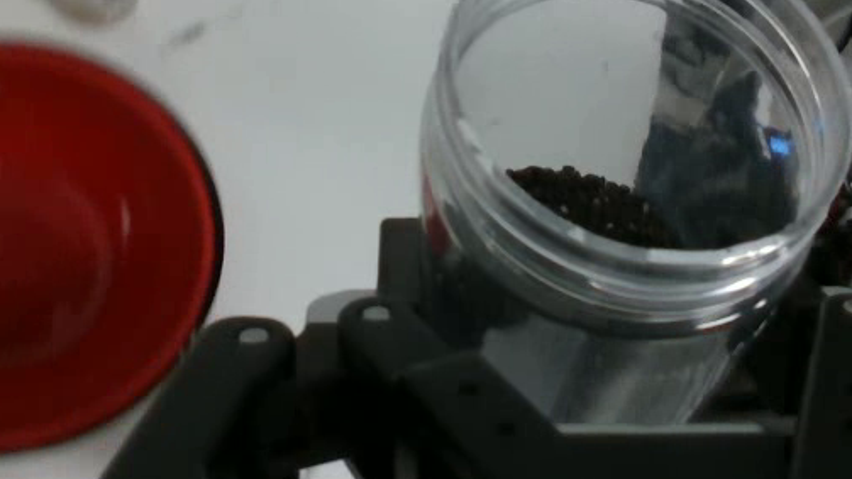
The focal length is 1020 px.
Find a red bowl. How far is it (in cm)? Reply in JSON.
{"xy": [44, 229], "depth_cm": 41.8}
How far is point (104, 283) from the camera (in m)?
0.421
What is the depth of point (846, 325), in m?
0.136
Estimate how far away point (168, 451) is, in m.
0.113
